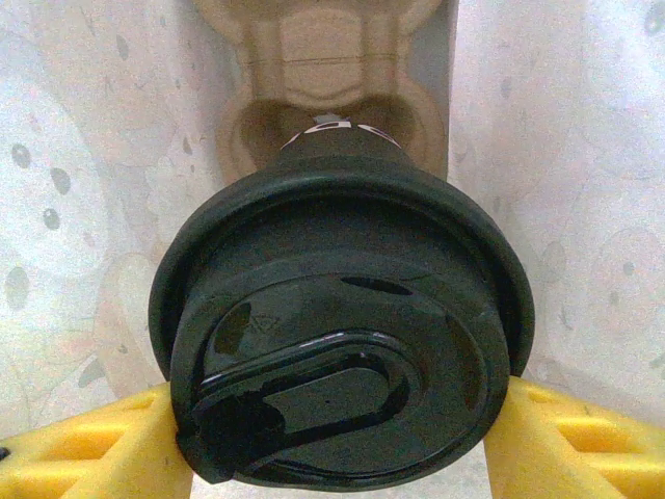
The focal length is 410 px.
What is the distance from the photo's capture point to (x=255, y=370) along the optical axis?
7.7 cm

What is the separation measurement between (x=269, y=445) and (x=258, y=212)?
0.050 metres

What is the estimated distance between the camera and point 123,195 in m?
0.148

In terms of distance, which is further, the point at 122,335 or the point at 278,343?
the point at 122,335

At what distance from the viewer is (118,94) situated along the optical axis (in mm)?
152

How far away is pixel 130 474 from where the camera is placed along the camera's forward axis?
0.064m

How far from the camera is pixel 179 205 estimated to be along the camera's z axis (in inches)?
7.16

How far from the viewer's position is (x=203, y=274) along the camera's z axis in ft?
0.260

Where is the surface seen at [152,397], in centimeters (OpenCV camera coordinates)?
(-3.8, 3.1, 8.3)

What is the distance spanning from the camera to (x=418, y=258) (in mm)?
71

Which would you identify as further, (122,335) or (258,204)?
(122,335)

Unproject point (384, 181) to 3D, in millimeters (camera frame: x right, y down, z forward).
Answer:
(9, -13, 74)

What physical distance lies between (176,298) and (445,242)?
0.057 meters

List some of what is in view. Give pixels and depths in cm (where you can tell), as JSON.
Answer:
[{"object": "dark-lidded cup", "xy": [343, 343], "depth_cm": 7.4}, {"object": "cardboard carrier", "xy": [312, 62]}]

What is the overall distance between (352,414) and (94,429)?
0.048m

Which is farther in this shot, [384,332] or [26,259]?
[26,259]

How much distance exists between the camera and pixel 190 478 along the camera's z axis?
3.49 inches

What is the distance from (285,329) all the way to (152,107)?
14.0 cm
